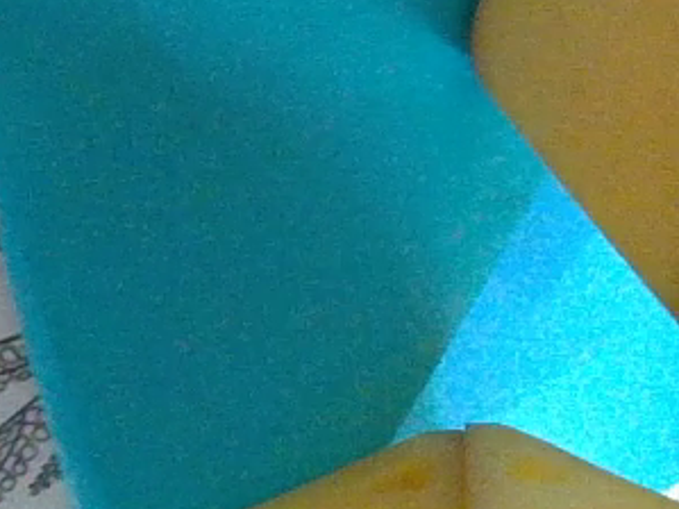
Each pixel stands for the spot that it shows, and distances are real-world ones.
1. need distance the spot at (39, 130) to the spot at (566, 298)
60 millimeters
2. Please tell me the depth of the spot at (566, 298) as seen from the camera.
101 millimeters
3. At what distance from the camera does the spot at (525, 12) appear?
72 millimeters
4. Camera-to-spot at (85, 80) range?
69 millimeters
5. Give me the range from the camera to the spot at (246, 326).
84 millimeters
